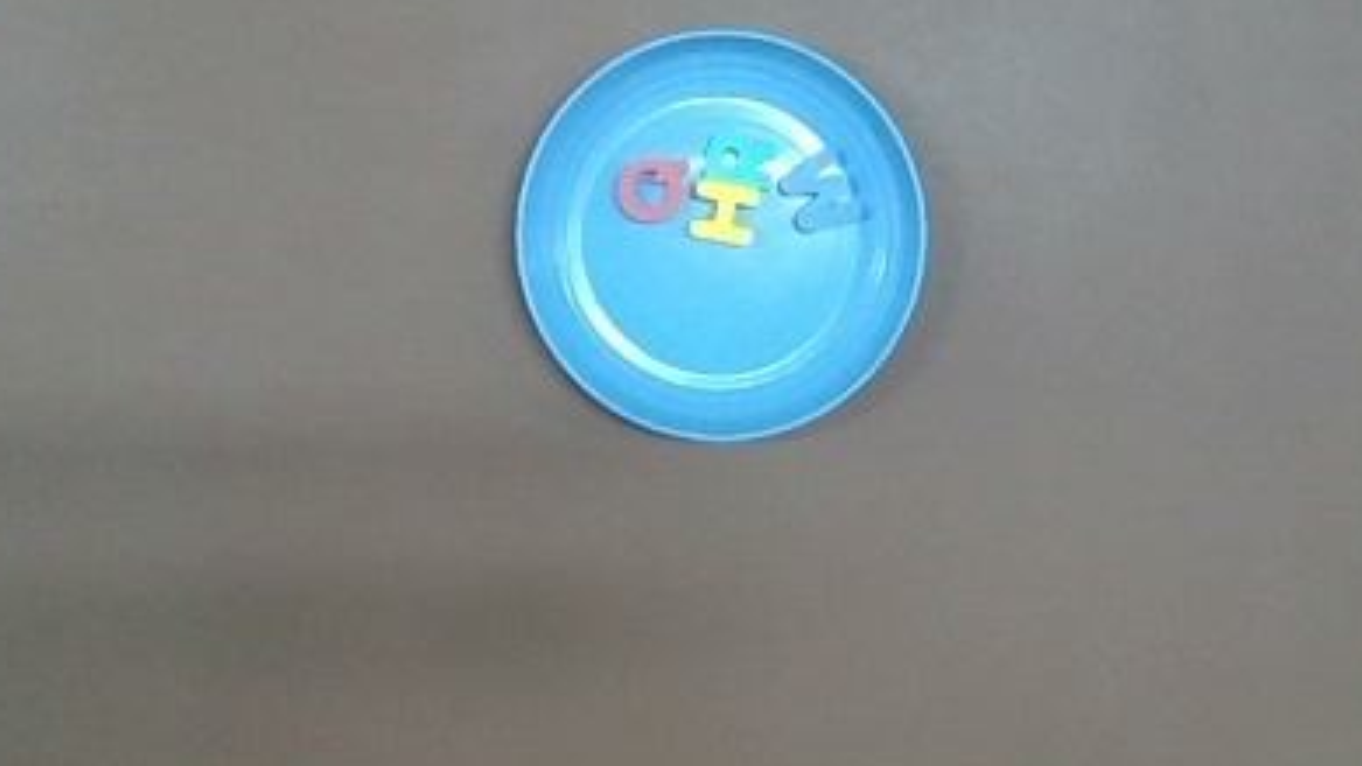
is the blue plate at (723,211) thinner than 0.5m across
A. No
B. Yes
B.
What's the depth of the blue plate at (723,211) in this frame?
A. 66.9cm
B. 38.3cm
A.
